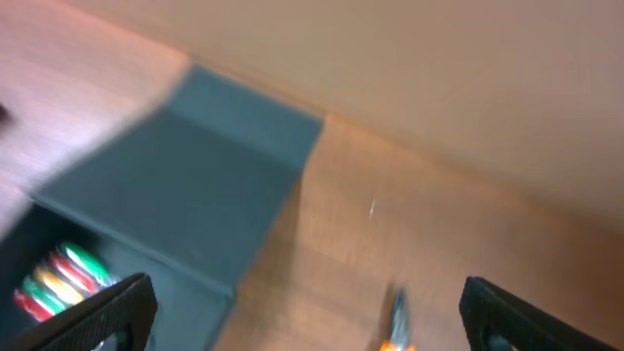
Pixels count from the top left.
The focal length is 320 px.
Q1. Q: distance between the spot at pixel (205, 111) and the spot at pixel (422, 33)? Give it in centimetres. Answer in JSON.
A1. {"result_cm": 27.2}

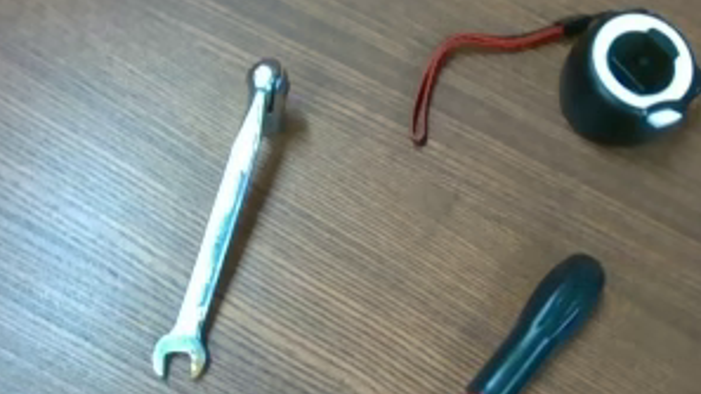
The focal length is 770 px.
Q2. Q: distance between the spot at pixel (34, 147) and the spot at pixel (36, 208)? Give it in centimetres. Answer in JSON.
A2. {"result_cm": 2.7}

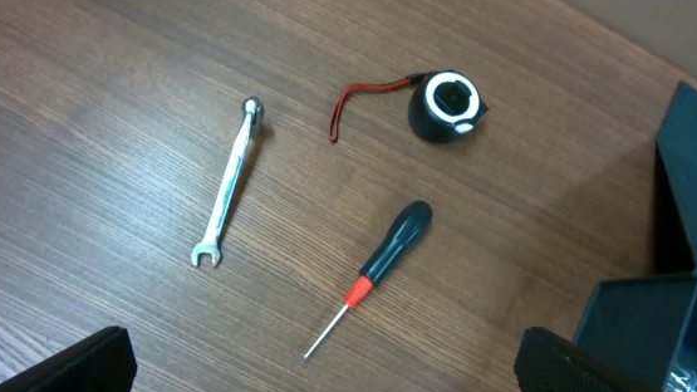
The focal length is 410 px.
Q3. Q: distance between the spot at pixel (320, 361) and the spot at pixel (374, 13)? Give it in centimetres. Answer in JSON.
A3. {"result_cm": 30.5}

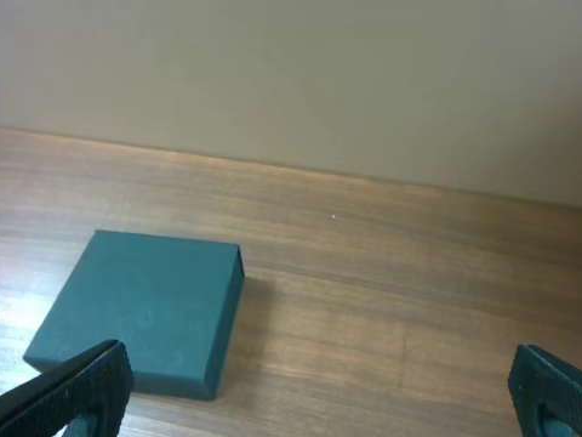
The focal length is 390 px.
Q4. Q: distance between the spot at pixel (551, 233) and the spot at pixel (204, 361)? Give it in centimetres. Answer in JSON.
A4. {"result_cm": 60.5}

